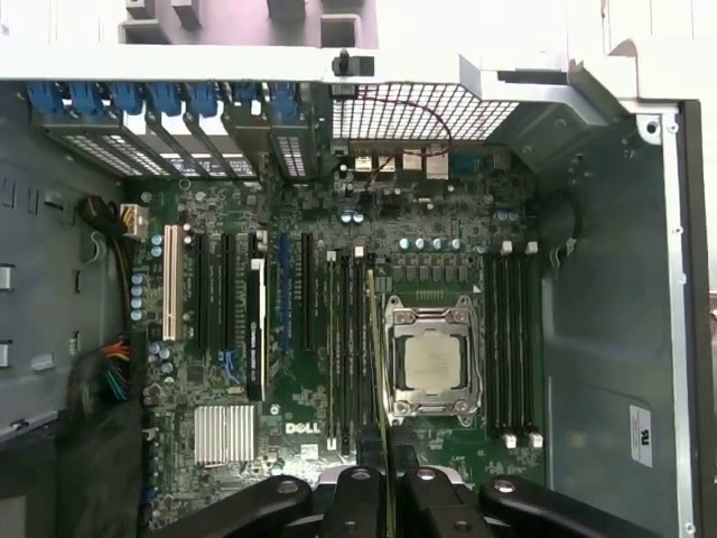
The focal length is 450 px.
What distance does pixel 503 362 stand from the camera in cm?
35.1

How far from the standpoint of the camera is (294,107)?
236 millimetres

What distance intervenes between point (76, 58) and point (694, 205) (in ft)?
0.965

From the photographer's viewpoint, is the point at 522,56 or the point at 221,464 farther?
the point at 221,464

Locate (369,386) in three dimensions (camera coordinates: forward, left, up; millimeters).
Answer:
(344, -10, -85)

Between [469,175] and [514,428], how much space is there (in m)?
0.204

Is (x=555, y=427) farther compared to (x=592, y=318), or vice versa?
(x=555, y=427)

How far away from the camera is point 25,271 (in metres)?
0.235

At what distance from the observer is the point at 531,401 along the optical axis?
0.350 meters

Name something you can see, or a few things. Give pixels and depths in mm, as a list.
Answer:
- CPU socket [434,364]: 343 mm

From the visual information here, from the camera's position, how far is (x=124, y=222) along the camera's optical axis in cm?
31.0

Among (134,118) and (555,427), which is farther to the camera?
(555,427)

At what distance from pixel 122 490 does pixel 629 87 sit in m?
0.373

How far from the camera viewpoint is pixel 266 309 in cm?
27.6

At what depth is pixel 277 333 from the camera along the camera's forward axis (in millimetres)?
306

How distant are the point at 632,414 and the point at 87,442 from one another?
1.016 feet

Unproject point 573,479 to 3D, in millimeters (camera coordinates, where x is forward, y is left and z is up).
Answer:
(318, -157, -147)

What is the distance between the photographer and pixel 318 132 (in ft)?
0.987
